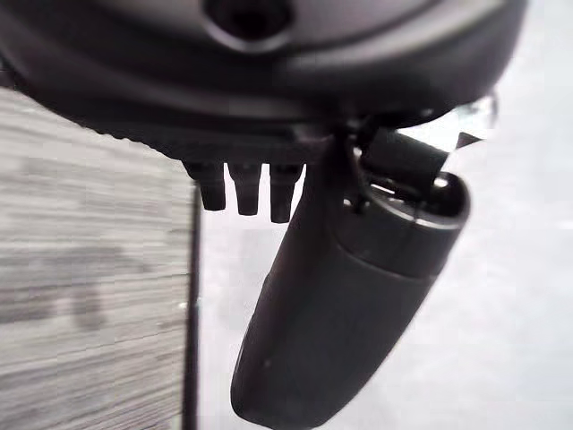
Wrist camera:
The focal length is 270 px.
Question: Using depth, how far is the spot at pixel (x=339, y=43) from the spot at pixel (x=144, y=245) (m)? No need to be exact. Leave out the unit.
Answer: 0.75

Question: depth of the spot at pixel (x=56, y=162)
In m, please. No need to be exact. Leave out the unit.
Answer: 0.59

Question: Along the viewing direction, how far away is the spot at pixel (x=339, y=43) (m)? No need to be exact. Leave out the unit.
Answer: 0.04

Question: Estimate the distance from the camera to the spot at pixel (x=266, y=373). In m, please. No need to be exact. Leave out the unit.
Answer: 0.08

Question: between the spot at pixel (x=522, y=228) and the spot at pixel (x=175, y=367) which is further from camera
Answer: spot at pixel (x=175, y=367)

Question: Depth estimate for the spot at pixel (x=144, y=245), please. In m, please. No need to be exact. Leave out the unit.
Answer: 0.69

